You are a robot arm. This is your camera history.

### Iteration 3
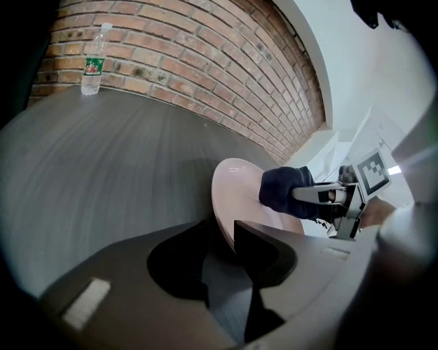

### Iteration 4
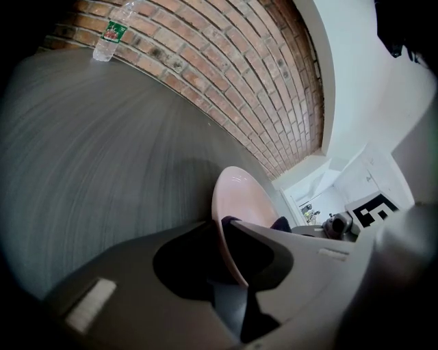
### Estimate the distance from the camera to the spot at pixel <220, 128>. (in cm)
Approximately 48.7 centimetres

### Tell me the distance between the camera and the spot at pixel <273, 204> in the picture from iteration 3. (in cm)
Approximately 20.4 centimetres

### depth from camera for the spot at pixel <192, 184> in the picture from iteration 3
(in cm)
Approximately 16.7 centimetres

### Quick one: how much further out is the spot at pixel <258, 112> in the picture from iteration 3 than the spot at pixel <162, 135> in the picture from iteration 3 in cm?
Approximately 33.7 centimetres

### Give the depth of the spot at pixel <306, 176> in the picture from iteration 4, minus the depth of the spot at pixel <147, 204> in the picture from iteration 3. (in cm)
90.4 centimetres

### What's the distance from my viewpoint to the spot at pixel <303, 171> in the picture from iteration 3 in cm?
Approximately 19.3 centimetres

